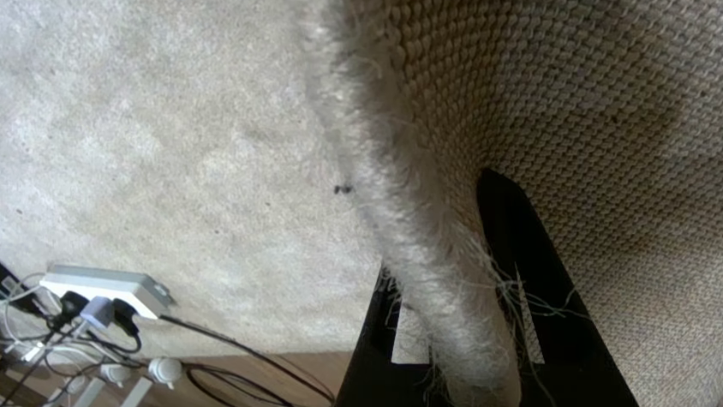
Between point (x=243, y=51) and the white power strip located at (x=104, y=290), the one that comes first in depth is point (x=243, y=51).
Between point (x=199, y=332) and the white power strip located at (x=104, y=290), the distance is 16.4 cm.
distance from point (x=243, y=51) to point (x=197, y=266) is roughly 38.1 cm
The z-distance from the camera to point (x=126, y=185) is 60.9 cm.
The 3D distance between point (x=25, y=166) and point (x=126, y=185) comes to 14.7 cm.
Looking through the camera, point (x=87, y=150) is about 58.3 cm away.
Going straight from point (x=31, y=140) to point (x=87, y=150) covers 7.5 cm.
Seen from the camera, point (x=199, y=332) lies at a depth of 90.6 cm.
